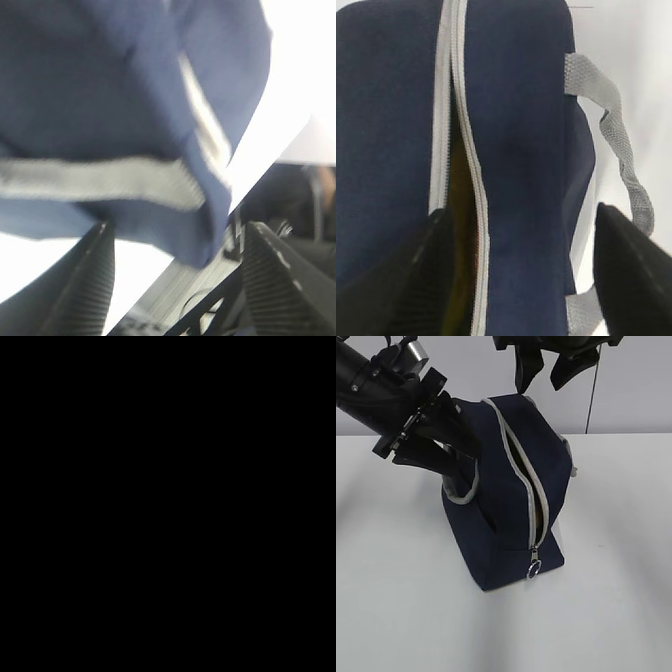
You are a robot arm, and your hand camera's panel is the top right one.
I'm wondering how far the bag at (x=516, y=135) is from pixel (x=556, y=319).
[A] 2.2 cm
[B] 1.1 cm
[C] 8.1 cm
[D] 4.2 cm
C
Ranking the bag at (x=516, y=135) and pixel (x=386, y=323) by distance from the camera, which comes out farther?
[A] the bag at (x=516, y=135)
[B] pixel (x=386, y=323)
A
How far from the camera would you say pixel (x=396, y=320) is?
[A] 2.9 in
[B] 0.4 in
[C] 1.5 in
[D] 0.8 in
A
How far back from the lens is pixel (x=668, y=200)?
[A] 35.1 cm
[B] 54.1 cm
A
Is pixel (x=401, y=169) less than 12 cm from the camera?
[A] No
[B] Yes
A
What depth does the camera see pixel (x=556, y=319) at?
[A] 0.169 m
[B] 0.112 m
A
